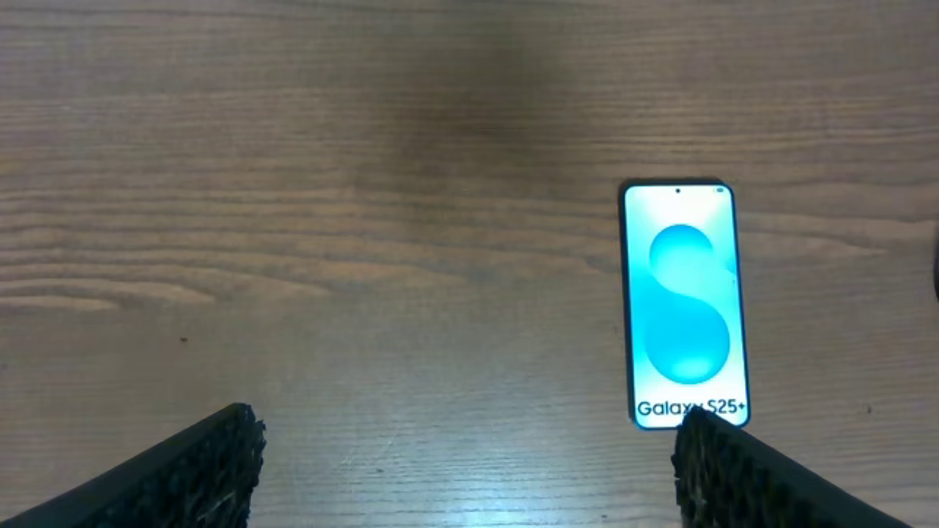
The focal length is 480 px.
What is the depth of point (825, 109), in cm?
33.3
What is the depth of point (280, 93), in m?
0.319
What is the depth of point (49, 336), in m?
0.295
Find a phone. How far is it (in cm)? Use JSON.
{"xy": [682, 294], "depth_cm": 30.5}
